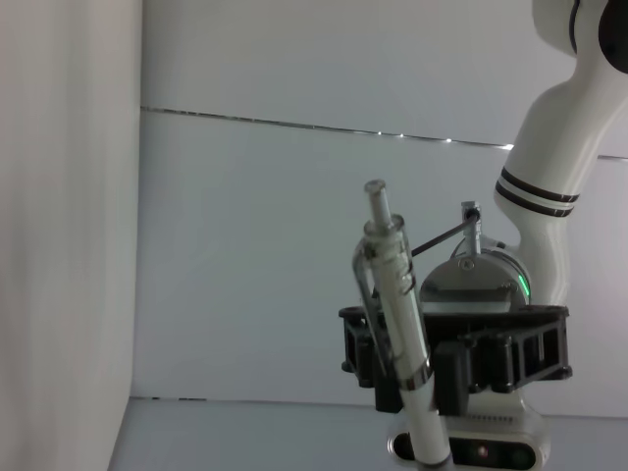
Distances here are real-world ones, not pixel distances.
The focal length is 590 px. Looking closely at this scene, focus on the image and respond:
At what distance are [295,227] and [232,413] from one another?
0.899 ft

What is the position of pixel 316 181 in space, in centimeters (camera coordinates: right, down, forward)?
(-0.5, -7.2, 75.8)

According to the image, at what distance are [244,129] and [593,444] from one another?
65.8 centimetres

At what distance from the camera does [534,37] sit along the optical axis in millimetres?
724

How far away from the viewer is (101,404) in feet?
2.025

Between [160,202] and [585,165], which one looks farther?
[160,202]

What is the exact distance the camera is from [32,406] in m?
0.382

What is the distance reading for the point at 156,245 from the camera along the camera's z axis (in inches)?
30.45

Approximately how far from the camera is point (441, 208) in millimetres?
782

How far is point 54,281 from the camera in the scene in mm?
408

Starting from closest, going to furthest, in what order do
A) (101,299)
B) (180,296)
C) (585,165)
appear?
1. (585,165)
2. (101,299)
3. (180,296)

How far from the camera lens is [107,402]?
65.0cm

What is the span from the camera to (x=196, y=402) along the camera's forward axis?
2.743 ft

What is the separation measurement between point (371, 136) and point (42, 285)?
46.2 centimetres

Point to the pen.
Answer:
(394, 314)

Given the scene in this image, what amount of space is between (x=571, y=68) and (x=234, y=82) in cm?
41.0

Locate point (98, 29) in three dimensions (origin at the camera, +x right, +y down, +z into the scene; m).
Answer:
(-0.176, -0.164, 0.475)

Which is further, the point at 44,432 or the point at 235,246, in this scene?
the point at 235,246
